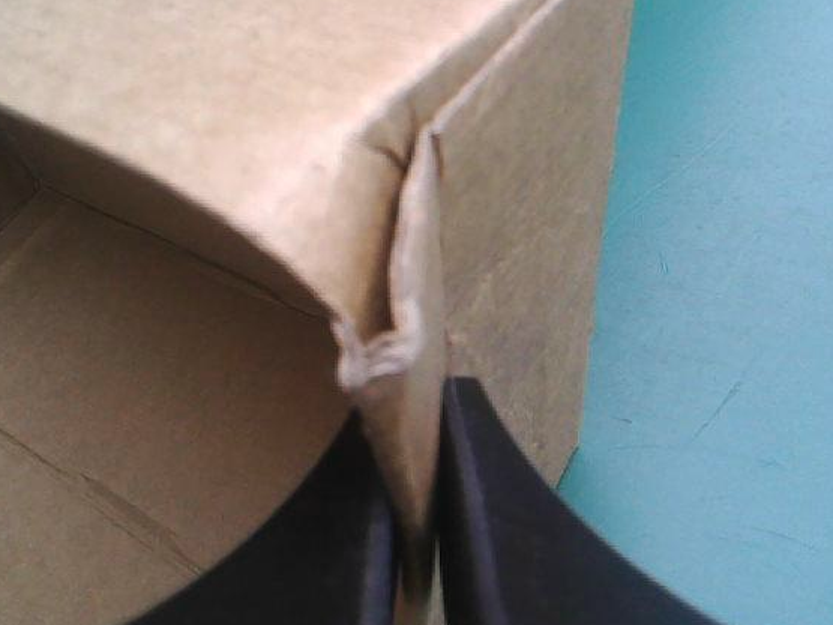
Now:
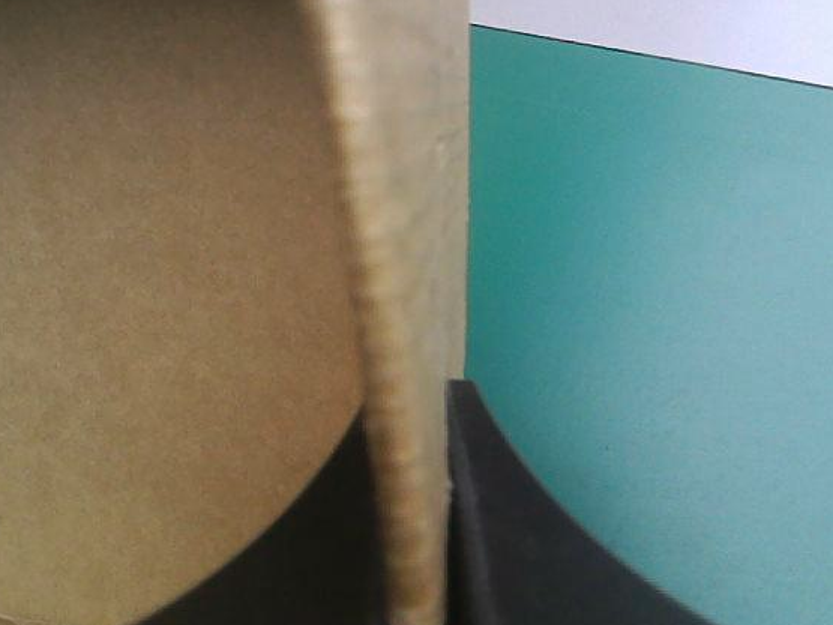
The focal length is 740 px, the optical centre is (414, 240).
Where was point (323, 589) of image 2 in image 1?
on the gripper
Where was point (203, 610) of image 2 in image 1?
on the gripper
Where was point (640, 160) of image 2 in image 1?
out of view
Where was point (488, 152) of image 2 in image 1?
out of view
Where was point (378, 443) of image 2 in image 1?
on the gripper
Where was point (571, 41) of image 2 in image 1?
out of view
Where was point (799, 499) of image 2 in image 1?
[738, 2]
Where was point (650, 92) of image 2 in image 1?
out of view
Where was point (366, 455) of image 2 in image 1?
on the gripper
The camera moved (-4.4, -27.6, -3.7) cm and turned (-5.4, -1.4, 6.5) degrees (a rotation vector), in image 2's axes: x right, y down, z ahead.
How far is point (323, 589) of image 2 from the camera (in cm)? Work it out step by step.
Match in image 1: it moves with the camera, so can't triangulate
Depth by eye: about 6.5 cm
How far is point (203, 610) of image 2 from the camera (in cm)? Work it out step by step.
Match in image 1: it moves with the camera, so can't triangulate
Depth by eye: about 6.1 cm
